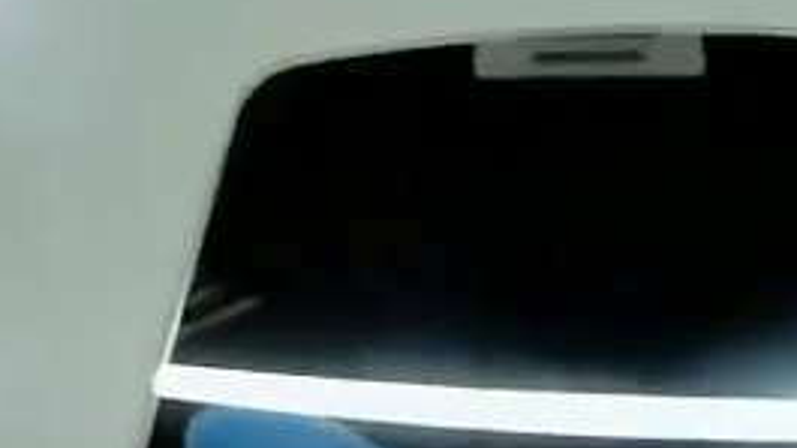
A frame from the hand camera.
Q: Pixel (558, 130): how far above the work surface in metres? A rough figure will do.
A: ~0.00 metres
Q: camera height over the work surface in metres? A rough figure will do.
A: ~0.14 metres
